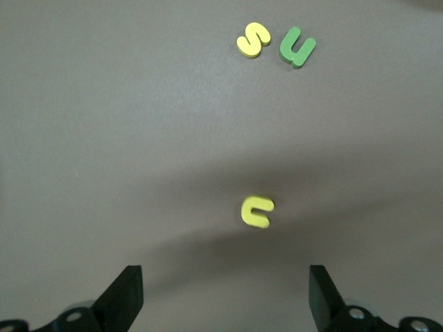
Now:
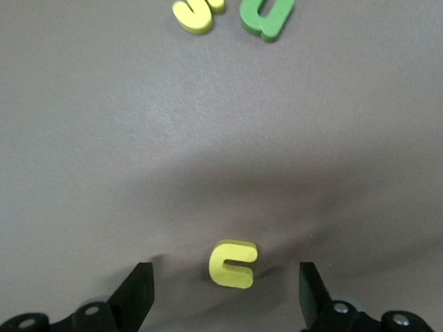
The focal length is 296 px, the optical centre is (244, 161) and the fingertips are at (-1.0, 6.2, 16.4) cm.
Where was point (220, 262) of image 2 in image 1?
[249, 209]
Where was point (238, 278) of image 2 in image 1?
[259, 221]
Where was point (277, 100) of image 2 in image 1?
[297, 107]
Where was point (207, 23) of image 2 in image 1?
[257, 52]
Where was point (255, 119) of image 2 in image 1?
[280, 118]
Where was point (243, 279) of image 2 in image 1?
[263, 222]
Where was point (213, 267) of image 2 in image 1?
[244, 212]
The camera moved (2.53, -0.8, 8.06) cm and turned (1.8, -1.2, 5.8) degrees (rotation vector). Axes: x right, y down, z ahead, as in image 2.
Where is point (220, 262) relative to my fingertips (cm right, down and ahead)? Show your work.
Match in image 1: (249, 209)
Lens distortion: small
Corrected for the turn = (249, 209) rotated by (-1.8, 1.2, -5.8) degrees = (261, 218)
Disparity in y = 218 - 262 = -44 px
Pixels from centre = 218 - 161 = 57 px
Depth = (focal length * move down - pixels from centre * move ahead) / disparity = (296 * (-0.8) - 57 * 8.06) / (-44) = (-236.8 - 459.42) / (-44) = -696.22 / (-44) = 15.8 cm
Right of the camera = (x - centre x) * depth / focal length = (220 - 244) * 15.8 / 296 = -1.3 cm
Down from the camera = (y - centre y) * depth / focal length = (262 - 161) * 15.8 / 296 = 5.4 cm
Offset = (right, down, depth) - fingertips = (-1.3, 5.4, 15.8) - (-1.0, 6.2, 16.4) = (-0.3, -0.8, -0.6) cm
Between the fingers? yes
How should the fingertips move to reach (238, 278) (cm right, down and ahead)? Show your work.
Match in image 1: (259, 221)
Lens distortion: small
Corrected for the turn = (259, 221) rotated by (-1.8, 1.2, -5.8) degrees = (272, 229)
Disparity in y = 229 - 278 = -49 px
Pixels from centre = 229 - 161 = 68 px
Depth = (focal length * move down - pixels from centre * move ahead) / disparity = (296 * (-0.8) - 68 * 8.06) / (-49) = (-236.8 - 548.08) / (-49) = -784.88 / (-49) = 16.0 cm
Right of the camera = (x - centre x) * depth / focal length = (238 - 244) * 16.0 / 296 = -0.3 cm
Down from the camera = (y - centre y) * depth / focal length = (278 - 161) * 16.0 / 296 = 6.3 cm
Offset = (right, down, depth) - fingertips = (-0.3, 6.3, 16.0) - (-1.0, 6.2, 16.4) = (0.7, 0.1, -0.4) cm
Between the fingers? yes
